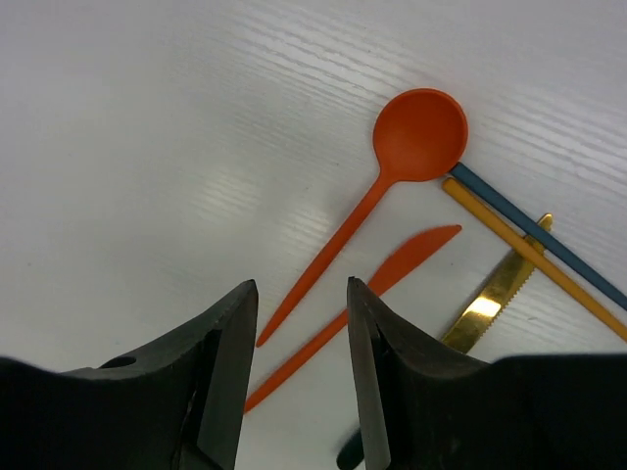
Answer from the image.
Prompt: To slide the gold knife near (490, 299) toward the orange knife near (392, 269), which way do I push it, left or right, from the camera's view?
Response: Left.

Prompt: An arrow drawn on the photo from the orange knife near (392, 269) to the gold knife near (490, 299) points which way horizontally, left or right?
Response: Right.

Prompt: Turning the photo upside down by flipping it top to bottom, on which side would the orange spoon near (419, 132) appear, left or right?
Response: Right.

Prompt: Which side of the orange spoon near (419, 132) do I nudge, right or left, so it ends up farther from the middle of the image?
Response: Left.

